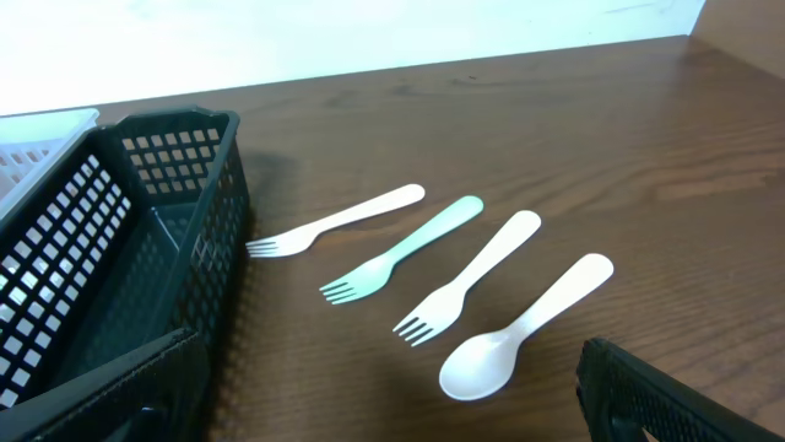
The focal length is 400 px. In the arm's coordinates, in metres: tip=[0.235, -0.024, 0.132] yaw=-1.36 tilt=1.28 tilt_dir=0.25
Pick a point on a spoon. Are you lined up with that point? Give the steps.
Spoon: pixel (521, 332)
Where the gripper would land if lowered straight down: below the image
Error right in the image ≈ 0.069 m
Error up in the image ≈ 0.096 m
Image right, in the arm's axes = (cos(yaw), sin(yaw)) = (cos(-1.36), sin(-1.36)) = (0.209, -0.978)
Image up, in the arm's axes = (-sin(yaw), cos(yaw)) = (0.978, 0.209)
Move = error right * image right + error up * image up = 0.069 * (0.209, -0.978) + 0.096 * (0.978, 0.209) = (0.108, -0.047) m
New position = tip + move = (0.235, -0.024) + (0.108, -0.047) = (0.343, -0.071) m
Length of the move = sqrt(0.108^2 + (-0.047)^2) = 0.118 m
Lined up (within 0.02 m)? 0.118 >= 0.02, so no
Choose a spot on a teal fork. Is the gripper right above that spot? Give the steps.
Teal fork: pixel (405, 252)
Where the gripper would land if lowered straight down: below the image
Error right in the image ≈ -0.005 m
Error up in the image ≈ 0.170 m
Image right, in the arm's axes = (cos(yaw), sin(yaw)) = (cos(-1.36), sin(-1.36)) = (0.209, -0.978)
Image up, in the arm's axes = (-sin(yaw), cos(yaw)) = (0.978, 0.209)
Move = error right * image right + error up * image up = -0.005 * (0.209, -0.978) + 0.170 * (0.978, 0.209) = (0.165, 0.040) m
New position = tip + move = (0.235, -0.024) + (0.165, 0.040) = (0.400, 0.016) m
Length of the move = sqrt(0.165^2 + 0.040^2) = 0.170 m
Lined up (within 0.02 m)? 0.170 >= 0.02, so no
